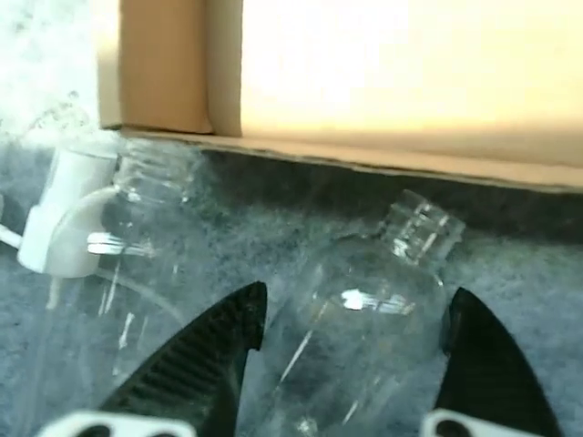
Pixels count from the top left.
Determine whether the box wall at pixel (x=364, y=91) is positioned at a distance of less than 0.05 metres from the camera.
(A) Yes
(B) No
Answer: (B)
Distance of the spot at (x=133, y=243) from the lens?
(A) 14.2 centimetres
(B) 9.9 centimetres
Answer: (A)
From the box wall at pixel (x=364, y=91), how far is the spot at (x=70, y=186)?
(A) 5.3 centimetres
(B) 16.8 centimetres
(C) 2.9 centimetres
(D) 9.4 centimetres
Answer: (D)
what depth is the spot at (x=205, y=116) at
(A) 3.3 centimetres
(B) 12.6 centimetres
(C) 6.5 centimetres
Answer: (B)
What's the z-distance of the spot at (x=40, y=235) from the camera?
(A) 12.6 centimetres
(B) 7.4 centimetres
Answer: (A)
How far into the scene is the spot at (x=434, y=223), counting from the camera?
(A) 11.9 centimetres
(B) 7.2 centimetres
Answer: (A)
